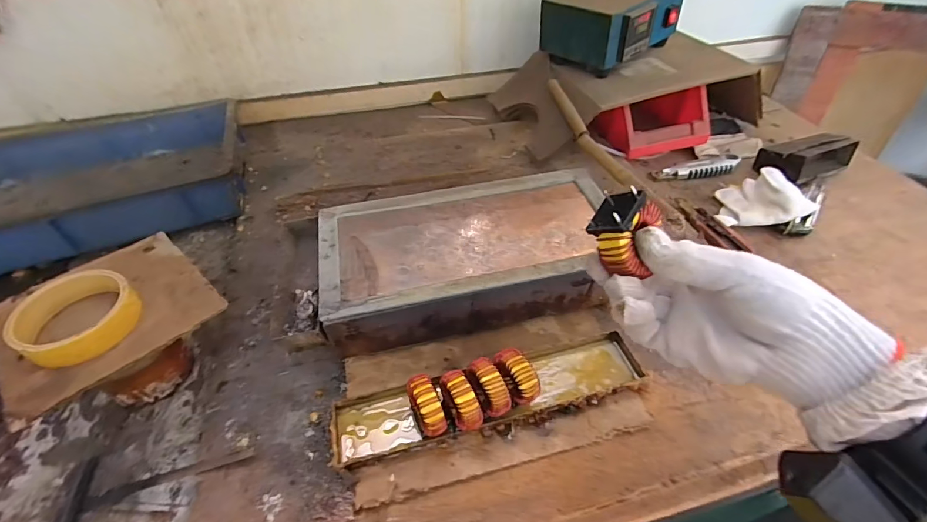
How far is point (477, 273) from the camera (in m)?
0.432
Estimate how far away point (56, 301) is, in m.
0.344
